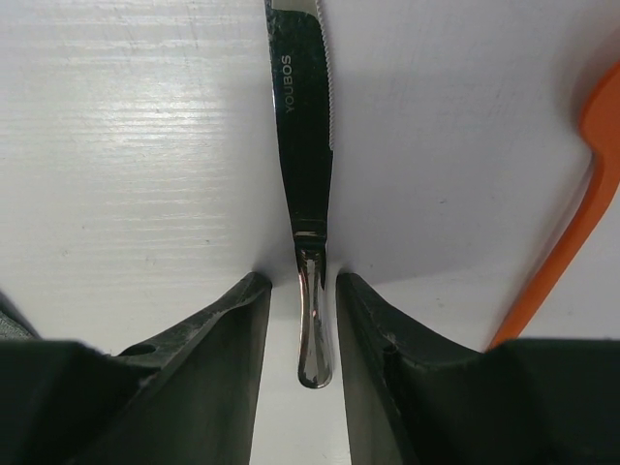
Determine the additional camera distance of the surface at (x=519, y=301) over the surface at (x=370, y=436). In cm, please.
I'd say 8.0 cm.
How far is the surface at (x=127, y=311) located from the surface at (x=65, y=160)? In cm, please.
Roughly 7.2 cm.
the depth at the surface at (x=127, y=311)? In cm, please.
16.1 cm, roughly.
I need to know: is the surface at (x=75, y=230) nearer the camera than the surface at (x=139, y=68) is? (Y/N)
N
